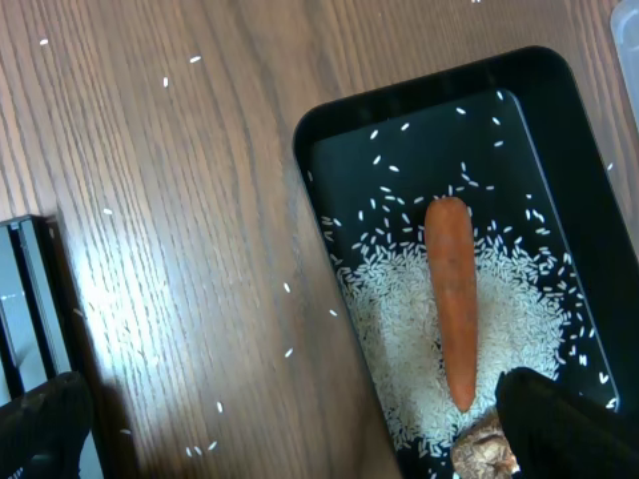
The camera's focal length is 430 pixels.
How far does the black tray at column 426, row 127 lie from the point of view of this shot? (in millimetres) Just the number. 293
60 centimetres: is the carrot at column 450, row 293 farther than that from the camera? no
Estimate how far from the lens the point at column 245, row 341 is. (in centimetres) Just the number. 26.6
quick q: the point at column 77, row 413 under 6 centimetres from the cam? no
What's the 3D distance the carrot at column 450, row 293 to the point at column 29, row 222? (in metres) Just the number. 0.245
